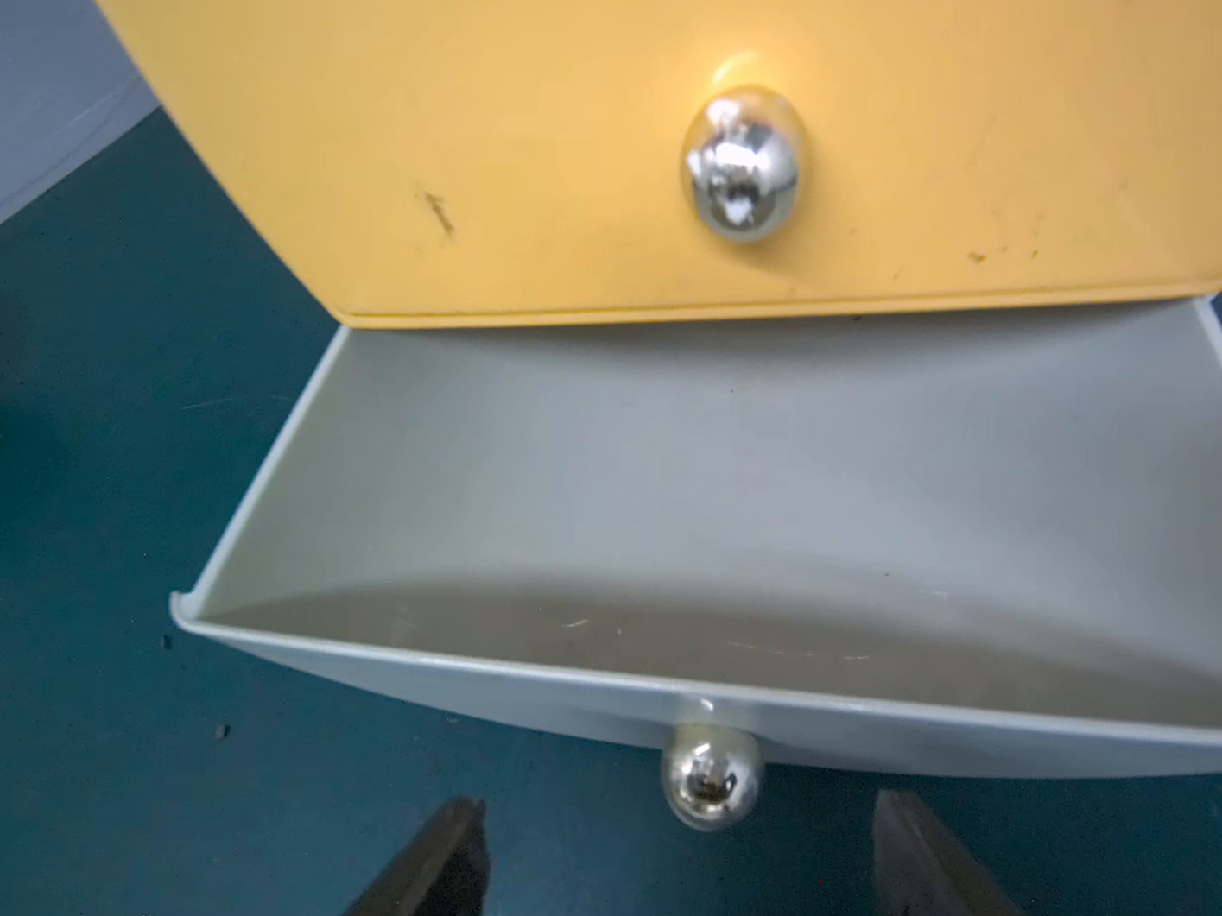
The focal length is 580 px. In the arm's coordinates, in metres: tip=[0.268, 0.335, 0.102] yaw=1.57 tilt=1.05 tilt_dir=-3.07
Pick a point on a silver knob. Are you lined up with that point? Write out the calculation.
Silver knob: at (743, 145)
Going straight down, the gripper lands at: (709, 878)
Error right in the image ≈ 0.015 m
Error up in the image ≈ 0.092 m
Image right, in the arm's axes = (cos(yaw), sin(yaw)) = (cos(1.57), sin(1.57)) = (0.001, 1.000)
Image up, in the arm's axes = (-sin(yaw), cos(yaw)) = (-1.000, 0.001)
Move = error right × image right + error up × image up = 0.015 × (0.001, 1.000) + 0.092 × (-1.000, 0.001) = (-0.092, 0.015) m
Goal = tip + move = (0.268, 0.335) + (-0.092, 0.015) = (0.176, 0.350) m
Distance to move = √((-0.092)² + 0.015²) = 0.093 m
Lined up (within 0.02 m)? 0.093 ≥ 0.02, so no
